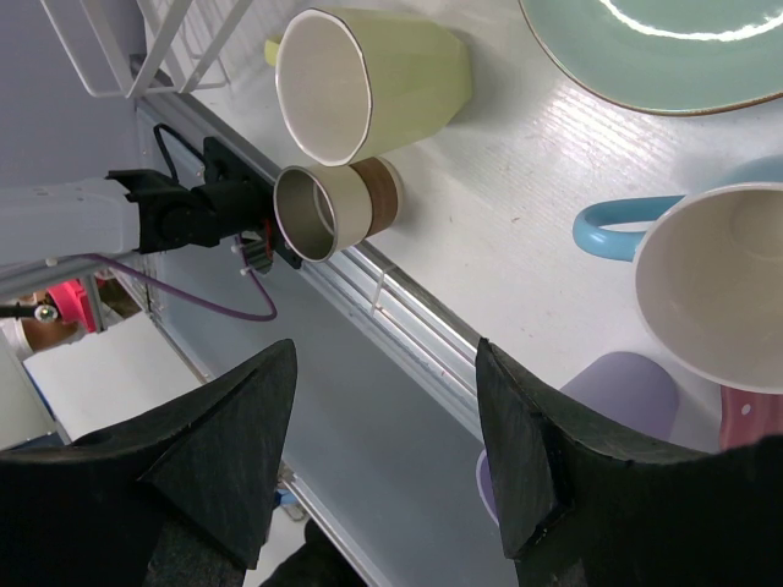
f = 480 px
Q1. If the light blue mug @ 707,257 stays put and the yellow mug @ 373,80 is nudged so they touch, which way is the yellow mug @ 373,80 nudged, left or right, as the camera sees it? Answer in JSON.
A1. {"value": "right"}

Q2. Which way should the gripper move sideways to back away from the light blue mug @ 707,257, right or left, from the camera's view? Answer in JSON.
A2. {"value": "left"}

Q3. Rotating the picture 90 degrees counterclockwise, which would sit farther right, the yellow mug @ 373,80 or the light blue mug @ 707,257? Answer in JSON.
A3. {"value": "the light blue mug"}

